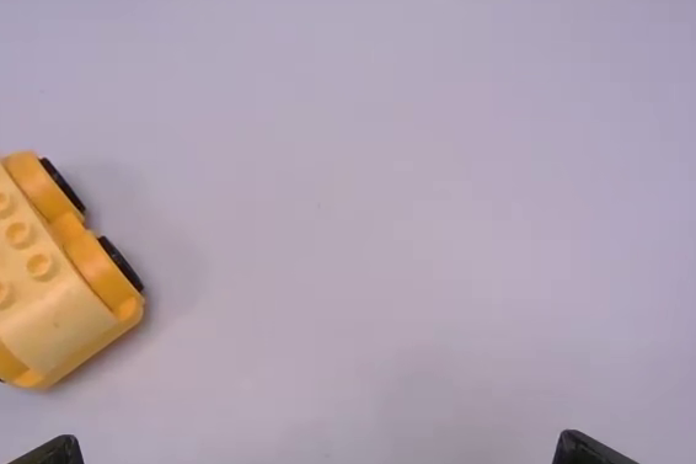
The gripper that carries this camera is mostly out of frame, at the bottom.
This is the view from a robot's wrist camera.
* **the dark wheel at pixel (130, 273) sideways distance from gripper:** Left by 7 centimetres.
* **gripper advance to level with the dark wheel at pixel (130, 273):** 10 centimetres.
